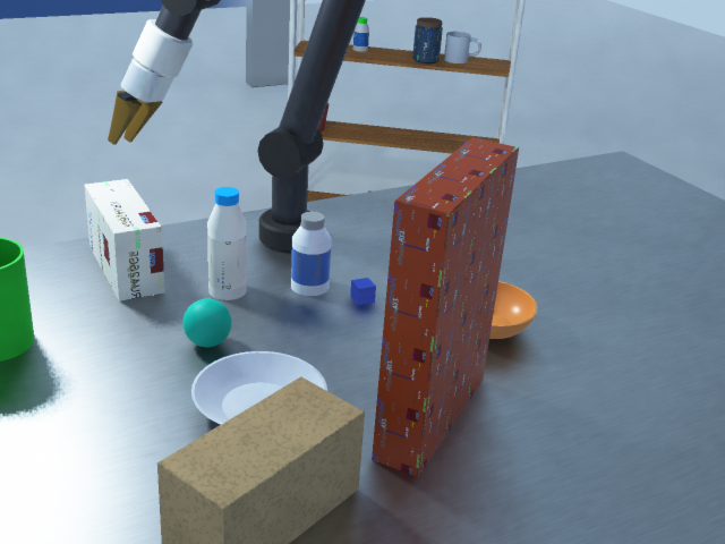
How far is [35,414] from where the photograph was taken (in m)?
0.93

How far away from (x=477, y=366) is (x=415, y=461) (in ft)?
0.53

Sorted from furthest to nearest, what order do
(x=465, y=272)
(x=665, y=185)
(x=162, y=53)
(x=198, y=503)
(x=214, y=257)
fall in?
(x=665, y=185), (x=162, y=53), (x=214, y=257), (x=465, y=272), (x=198, y=503)

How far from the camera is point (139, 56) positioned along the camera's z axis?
4.259 feet

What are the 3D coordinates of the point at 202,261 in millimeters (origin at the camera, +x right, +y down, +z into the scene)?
(-223, -15, 1250)

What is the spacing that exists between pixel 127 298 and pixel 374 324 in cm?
31.6

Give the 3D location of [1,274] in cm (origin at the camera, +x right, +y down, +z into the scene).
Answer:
(-38.8, 0.3, 96.8)

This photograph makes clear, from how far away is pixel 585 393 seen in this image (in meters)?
1.03

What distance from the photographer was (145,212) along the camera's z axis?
115.3 cm

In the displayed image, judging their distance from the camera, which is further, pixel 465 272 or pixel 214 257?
pixel 214 257

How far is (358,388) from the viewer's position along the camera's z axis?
3.315 ft

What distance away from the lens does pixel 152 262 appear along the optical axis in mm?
1138

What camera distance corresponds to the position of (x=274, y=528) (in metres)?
0.77

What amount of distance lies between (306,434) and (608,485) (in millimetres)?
320

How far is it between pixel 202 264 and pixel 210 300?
8.03 inches

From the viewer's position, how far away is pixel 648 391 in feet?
3.42

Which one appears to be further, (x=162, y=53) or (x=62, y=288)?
(x=162, y=53)

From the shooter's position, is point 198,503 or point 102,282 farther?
point 102,282

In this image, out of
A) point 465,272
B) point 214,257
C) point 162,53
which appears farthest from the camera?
point 162,53

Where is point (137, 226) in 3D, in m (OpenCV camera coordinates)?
(-0.279, -0.057, 1.118)

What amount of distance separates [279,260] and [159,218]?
1.67 metres

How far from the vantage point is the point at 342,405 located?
32.52 inches

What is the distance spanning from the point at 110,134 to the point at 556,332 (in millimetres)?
719
